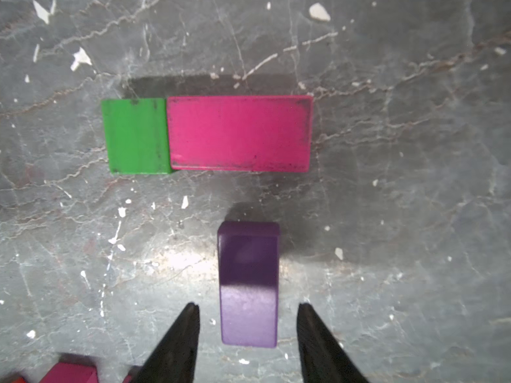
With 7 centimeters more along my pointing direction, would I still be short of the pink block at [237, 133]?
no
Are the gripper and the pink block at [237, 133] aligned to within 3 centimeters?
no
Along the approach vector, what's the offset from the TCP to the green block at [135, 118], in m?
0.033 meters
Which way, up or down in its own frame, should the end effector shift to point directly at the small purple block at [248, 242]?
up
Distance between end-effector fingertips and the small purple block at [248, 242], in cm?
2.8 centimeters
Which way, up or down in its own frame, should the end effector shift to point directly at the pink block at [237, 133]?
up
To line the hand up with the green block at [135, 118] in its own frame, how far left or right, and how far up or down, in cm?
5.0 centimeters left, 7.1 centimeters up
